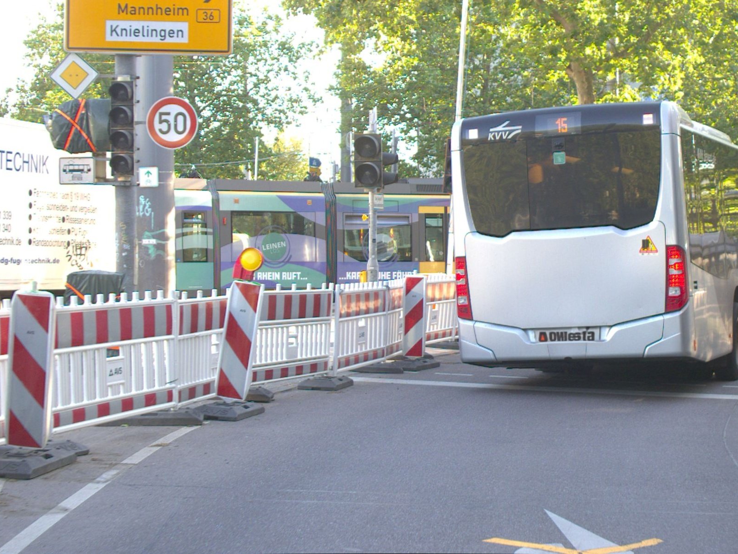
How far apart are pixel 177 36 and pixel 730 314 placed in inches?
274

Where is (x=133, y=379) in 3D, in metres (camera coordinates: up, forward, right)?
(-0.79, 12.39, -1.84)

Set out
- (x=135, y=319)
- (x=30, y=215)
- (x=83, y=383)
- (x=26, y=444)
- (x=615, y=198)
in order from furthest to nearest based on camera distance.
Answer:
(x=30, y=215) → (x=615, y=198) → (x=135, y=319) → (x=83, y=383) → (x=26, y=444)

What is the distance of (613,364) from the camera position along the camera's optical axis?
54.4 ft

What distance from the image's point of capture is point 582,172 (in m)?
16.1

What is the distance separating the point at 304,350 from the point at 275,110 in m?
58.3

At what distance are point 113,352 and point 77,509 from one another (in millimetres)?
3130

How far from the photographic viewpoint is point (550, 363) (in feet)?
53.2

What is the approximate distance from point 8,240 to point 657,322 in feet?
36.5

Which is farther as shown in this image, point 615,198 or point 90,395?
point 615,198

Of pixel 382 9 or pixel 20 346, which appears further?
pixel 382 9

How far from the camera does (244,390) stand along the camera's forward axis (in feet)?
45.7

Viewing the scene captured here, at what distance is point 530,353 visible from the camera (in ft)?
53.3

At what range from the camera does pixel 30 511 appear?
901cm

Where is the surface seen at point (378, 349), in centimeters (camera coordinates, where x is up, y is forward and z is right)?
(-85, 1858, 11)

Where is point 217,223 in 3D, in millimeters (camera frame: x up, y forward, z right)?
(1309, 38866, -3728)

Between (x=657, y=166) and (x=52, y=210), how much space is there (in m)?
11.5

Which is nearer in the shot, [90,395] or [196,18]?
[90,395]

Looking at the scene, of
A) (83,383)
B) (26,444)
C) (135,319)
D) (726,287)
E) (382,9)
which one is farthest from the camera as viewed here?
(382,9)

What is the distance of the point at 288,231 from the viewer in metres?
39.8

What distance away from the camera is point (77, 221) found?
25.0m

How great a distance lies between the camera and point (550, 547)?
8423mm

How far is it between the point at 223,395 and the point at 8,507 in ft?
16.8
